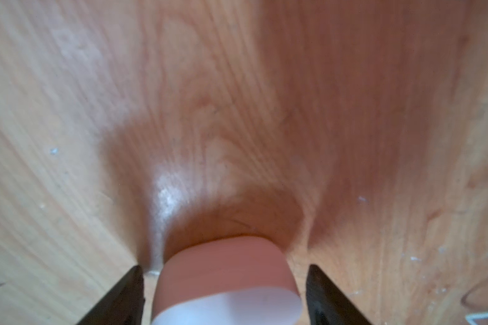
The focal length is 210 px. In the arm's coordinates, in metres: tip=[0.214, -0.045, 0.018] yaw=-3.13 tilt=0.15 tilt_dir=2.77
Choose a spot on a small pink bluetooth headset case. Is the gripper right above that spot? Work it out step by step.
Small pink bluetooth headset case: at (224, 286)
Going straight down, the gripper lands at: (222, 275)
Error right in the picture: about -0.002 m
Error up in the picture: about 0.019 m, after correcting for the viewing angle (in raw pixels, the point is below the landing spot)
Picture right, in the arm's axes = (cos(yaw), sin(yaw)) = (cos(-3.13), sin(-3.13)) = (-1.000, -0.012)
Picture up, in the arm's axes = (-sin(yaw), cos(yaw)) = (0.012, -1.000)
Move = error right * picture right + error up * picture up = -0.002 * (-1.000, -0.012) + 0.019 * (0.012, -1.000) = (0.002, -0.019) m
Target = tip + move = (0.214, -0.045) + (0.002, -0.019) = (0.216, -0.064) m
Length of the move = sqrt(0.002^2 + (-0.019)^2) = 0.019 m
Lined up (within 0.02 m)? 0.019 < 0.02, so yes
